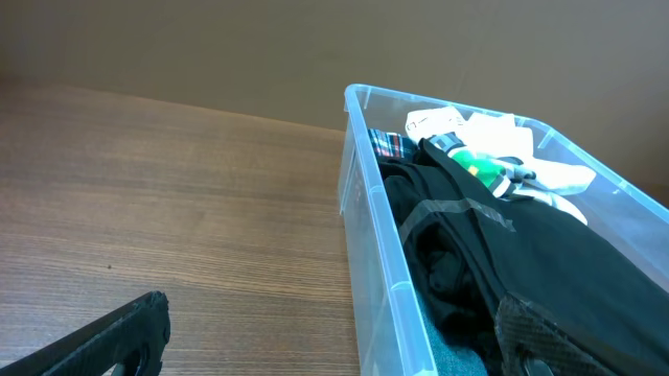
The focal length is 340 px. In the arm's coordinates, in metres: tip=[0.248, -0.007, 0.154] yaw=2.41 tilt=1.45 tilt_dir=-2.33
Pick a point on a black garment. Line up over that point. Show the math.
Black garment: at (491, 245)
Where the gripper would land: below the picture
Gap right in the picture ~ 0.101 m
Gap up in the picture ~ 0.085 m
Picture right, in the arm's axes = (cos(yaw), sin(yaw)) = (cos(2.41), sin(2.41)) = (-0.744, 0.668)
Picture up, in the arm's axes = (-sin(yaw), cos(yaw)) = (-0.668, -0.744)
Move = gap right * picture right + gap up * picture up = 0.101 * (-0.744, 0.668) + 0.085 * (-0.668, -0.744) = (-0.132, 0.004) m
New position = tip + move = (0.248, -0.007) + (-0.132, 0.004) = (0.116, -0.003) m
Distance to move = sqrt((-0.132)**2 + 0.004**2) = 0.132 m
Lined up to begin with (within 0.02 m)? 0.132 >= 0.02, so no
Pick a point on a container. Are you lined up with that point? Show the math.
Container: at (628, 218)
Where the gripper would land: below the picture
Gap right in the picture ~ 0.292 m
Gap up in the picture ~ 0.185 m
Picture right, in the arm's axes = (cos(yaw), sin(yaw)) = (cos(2.41), sin(2.41)) = (-0.744, 0.668)
Picture up, in the arm's axes = (-sin(yaw), cos(yaw)) = (-0.668, -0.744)
Move = gap right * picture right + gap up * picture up = 0.292 * (-0.744, 0.668) + 0.185 * (-0.668, -0.744) = (-0.341, 0.057) m
New position = tip + move = (0.248, -0.007) + (-0.341, 0.057) = (-0.093, 0.050) m
Distance to move = sqrt((-0.341)**2 + 0.057**2) = 0.346 m
Lined up (within 0.02 m)? 0.346 >= 0.02, so no
